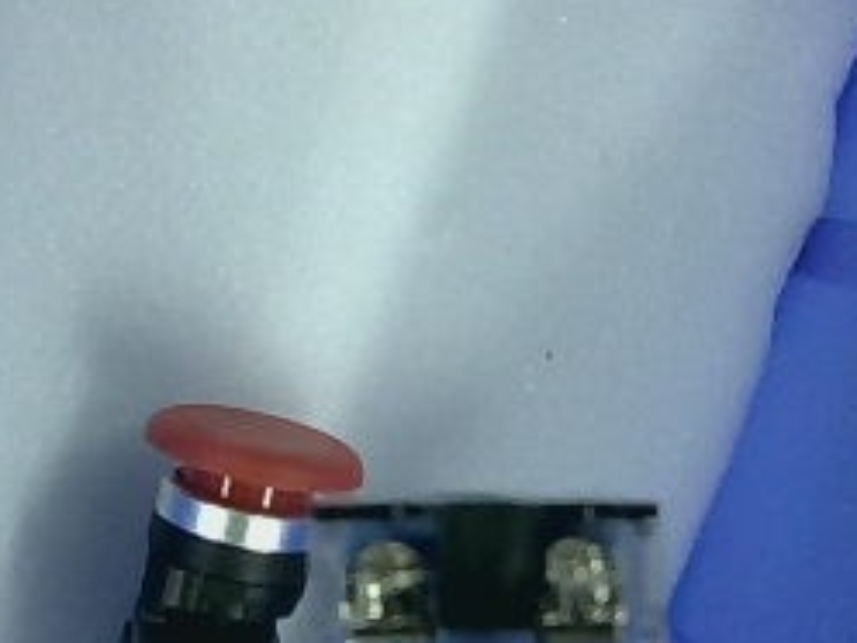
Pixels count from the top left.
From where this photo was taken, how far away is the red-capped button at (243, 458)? 10.7 in.
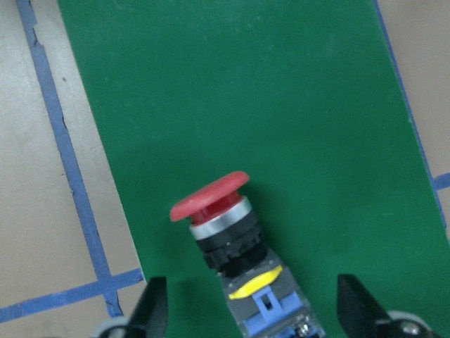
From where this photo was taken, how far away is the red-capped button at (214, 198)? 5.3 in.
